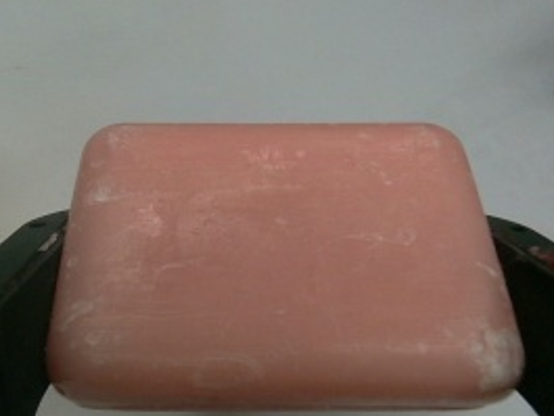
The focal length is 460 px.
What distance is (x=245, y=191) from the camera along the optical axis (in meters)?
0.07

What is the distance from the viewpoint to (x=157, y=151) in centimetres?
7.8

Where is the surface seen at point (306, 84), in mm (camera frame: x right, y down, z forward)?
(14, -62, 232)

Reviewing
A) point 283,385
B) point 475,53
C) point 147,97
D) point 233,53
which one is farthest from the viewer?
point 475,53

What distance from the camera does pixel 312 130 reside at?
0.08 metres

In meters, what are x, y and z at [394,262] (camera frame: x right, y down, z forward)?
(0.017, 0.008, 0.072)

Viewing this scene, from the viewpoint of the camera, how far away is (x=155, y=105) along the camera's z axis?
8.23 inches

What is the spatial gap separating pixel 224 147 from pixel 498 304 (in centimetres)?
4.9

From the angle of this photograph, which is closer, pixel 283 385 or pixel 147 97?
pixel 283 385

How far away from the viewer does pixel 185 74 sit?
0.733 feet

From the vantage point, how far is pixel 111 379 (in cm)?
6.1

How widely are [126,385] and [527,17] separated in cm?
32.0

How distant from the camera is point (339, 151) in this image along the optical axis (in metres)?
0.08

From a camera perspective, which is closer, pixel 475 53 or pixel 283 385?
pixel 283 385

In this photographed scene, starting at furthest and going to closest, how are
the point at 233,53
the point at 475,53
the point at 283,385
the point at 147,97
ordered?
1. the point at 475,53
2. the point at 233,53
3. the point at 147,97
4. the point at 283,385

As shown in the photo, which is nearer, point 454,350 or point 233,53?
point 454,350

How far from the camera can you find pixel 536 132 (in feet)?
0.78

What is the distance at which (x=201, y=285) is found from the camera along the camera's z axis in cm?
6.7

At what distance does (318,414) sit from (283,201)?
0.330 ft

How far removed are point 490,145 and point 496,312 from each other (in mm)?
178

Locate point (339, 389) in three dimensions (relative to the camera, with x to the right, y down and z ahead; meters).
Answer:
(0.009, 0.025, 0.065)

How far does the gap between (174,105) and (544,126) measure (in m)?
0.18
